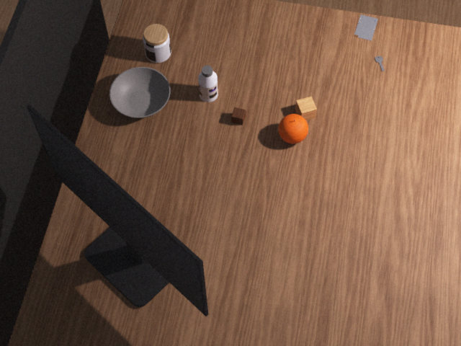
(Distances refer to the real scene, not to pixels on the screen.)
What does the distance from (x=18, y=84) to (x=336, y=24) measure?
3.121 ft

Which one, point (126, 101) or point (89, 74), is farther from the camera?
point (89, 74)

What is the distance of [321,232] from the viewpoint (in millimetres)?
2078

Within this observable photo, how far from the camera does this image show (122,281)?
79.08 inches

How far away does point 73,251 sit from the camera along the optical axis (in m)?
2.060

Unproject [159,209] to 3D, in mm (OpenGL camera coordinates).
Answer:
(-187, -96, -2114)

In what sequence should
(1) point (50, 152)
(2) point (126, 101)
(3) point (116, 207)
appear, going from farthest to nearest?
(2) point (126, 101)
(1) point (50, 152)
(3) point (116, 207)

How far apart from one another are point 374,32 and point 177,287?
1018mm

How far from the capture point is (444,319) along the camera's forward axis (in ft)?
6.443

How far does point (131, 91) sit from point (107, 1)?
116.4 centimetres

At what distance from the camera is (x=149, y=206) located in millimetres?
2118

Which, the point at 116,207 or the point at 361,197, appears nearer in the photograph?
the point at 116,207

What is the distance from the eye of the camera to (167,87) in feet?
7.391

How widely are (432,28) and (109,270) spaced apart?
3.901 ft

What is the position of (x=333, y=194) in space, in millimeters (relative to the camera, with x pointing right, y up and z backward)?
(273, -58, -2129)

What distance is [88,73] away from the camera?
2.640m

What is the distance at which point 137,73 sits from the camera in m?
2.284
